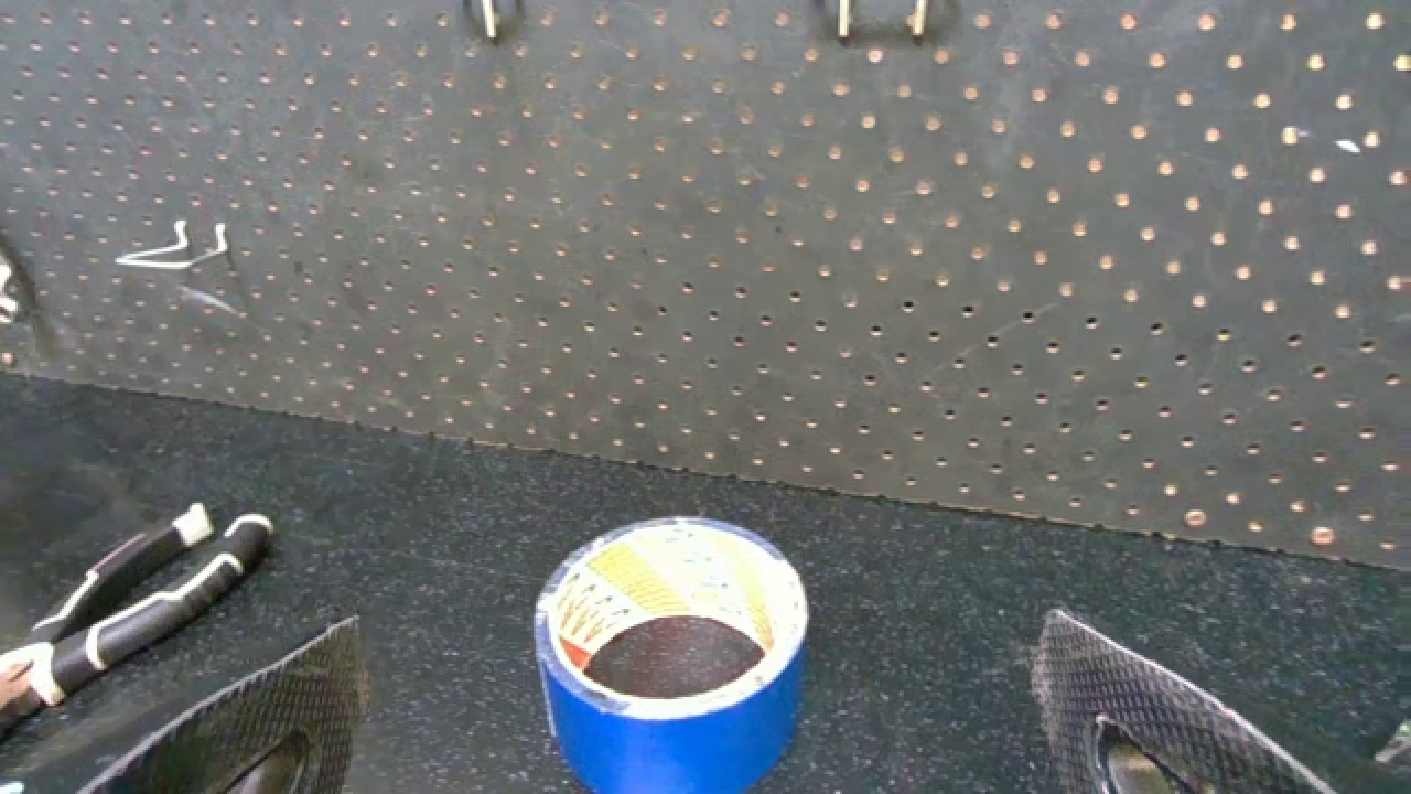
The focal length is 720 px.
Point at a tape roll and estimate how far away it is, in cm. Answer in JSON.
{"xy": [677, 592], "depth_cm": 29.1}
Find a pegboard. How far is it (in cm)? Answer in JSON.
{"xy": [977, 267], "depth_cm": 31.0}
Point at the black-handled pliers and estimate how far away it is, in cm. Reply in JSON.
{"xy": [80, 640], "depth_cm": 28.2}
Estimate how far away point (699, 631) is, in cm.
29.7
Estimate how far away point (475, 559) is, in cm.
33.6
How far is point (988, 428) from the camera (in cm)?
34.0
